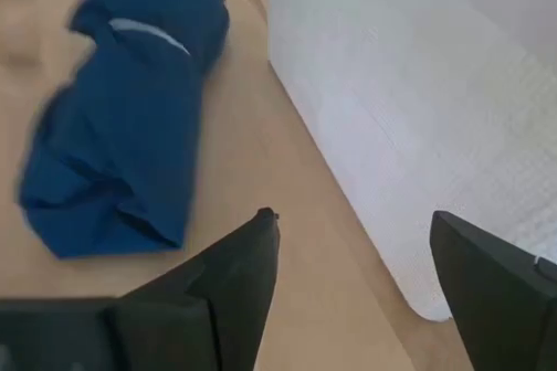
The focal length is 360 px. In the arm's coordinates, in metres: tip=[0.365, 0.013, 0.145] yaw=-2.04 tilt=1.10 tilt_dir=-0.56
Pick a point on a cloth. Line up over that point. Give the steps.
Cloth: at (126, 139)
Going straight down, the gripper lands at: (295, 365)
Error right in the image: about -0.118 m
Error up in the image: about 0.100 m
Image right, in the arm's axes = (cos(yaw), sin(yaw)) = (cos(-2.04), sin(-2.04)) = (-0.452, -0.892)
Image up, in the arm's axes = (-sin(yaw), cos(yaw)) = (0.892, -0.452)
Move = error right * image right + error up * image up = -0.118 * (-0.452, -0.892) + 0.100 * (0.892, -0.452) = (0.143, 0.060) m
Target = tip + move = (0.365, 0.013) + (0.143, 0.060) = (0.508, 0.073) m
Distance to move = sqrt(0.143^2 + 0.060^2) = 0.155 m
Lined up before the move (within 0.02 m)? 0.155 >= 0.02, so no
